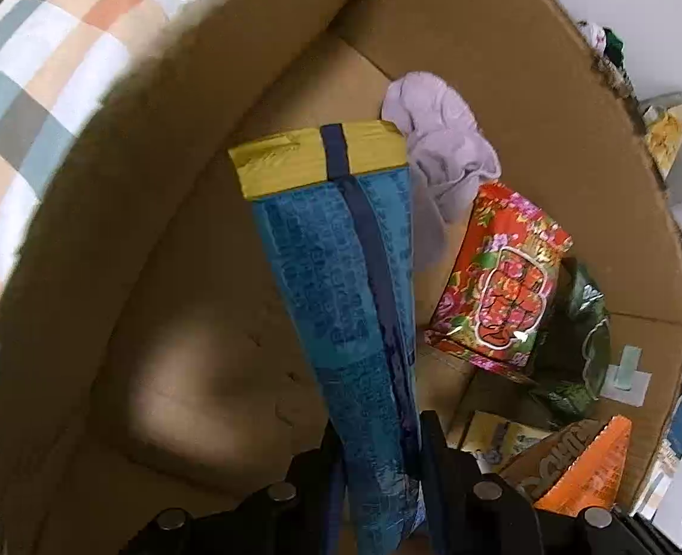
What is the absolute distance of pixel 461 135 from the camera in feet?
0.50

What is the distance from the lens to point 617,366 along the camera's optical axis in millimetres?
239

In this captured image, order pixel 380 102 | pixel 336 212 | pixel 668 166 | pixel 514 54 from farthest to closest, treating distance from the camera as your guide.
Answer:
1. pixel 668 166
2. pixel 380 102
3. pixel 514 54
4. pixel 336 212

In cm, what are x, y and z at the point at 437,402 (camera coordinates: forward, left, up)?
(21.1, -5.9, -7.6)

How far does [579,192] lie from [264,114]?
0.18 m

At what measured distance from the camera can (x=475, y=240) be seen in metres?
0.20

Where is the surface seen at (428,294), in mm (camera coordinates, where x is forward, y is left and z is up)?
(204, -50, -9)

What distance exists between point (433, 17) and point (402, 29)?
1.9 centimetres

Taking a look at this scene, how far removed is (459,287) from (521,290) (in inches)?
1.56

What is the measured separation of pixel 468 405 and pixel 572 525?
0.558 feet

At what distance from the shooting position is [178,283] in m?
0.15

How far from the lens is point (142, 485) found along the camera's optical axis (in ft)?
0.41

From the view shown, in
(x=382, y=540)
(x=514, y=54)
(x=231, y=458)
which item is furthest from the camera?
(x=231, y=458)

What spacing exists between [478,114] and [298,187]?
0.518 feet

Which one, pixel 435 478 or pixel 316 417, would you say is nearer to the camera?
pixel 435 478

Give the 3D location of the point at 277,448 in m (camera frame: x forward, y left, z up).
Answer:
(0.167, 0.033, -0.084)

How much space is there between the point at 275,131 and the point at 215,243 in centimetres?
5.9

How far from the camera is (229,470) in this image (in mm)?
157

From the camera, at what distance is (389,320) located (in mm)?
76

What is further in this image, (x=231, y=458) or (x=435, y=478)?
(x=231, y=458)

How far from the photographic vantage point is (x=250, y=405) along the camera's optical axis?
0.533ft

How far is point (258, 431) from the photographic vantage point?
16.4cm

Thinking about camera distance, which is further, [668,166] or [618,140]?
[668,166]
